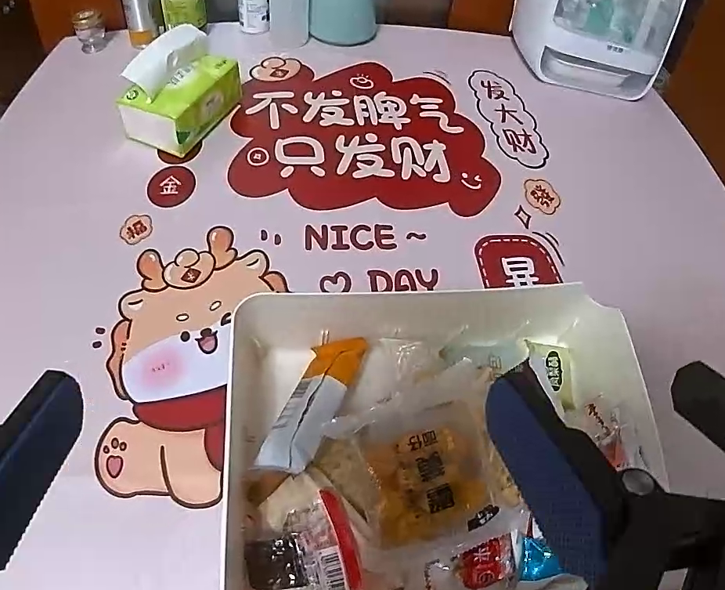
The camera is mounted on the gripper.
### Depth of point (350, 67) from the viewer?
approx. 65.9 centimeters

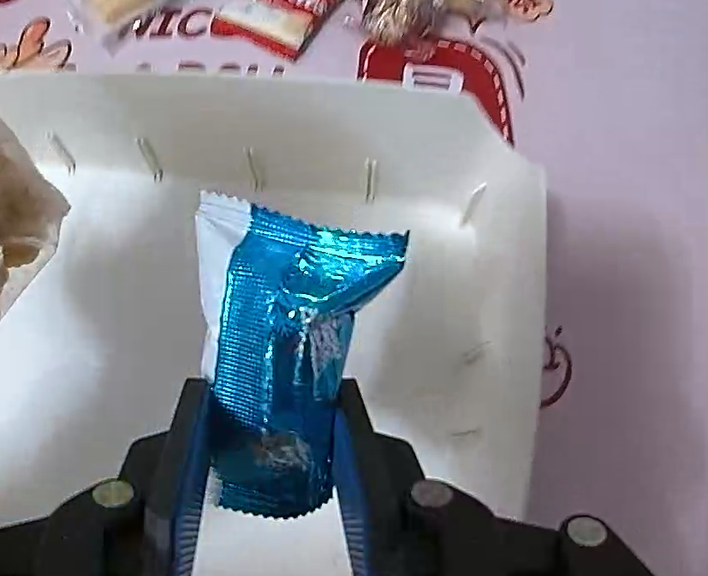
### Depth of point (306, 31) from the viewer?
approx. 30.6 centimeters

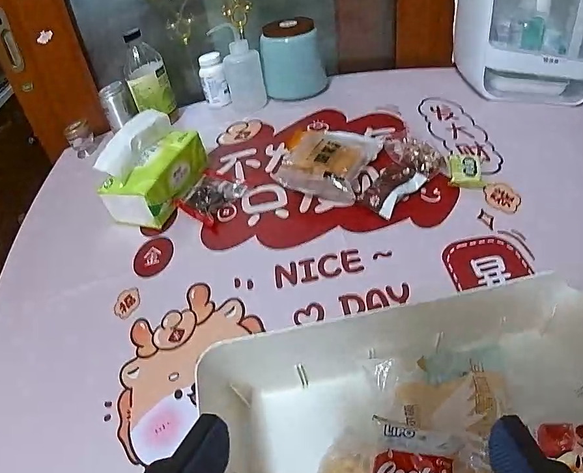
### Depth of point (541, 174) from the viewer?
approx. 48.1 centimeters

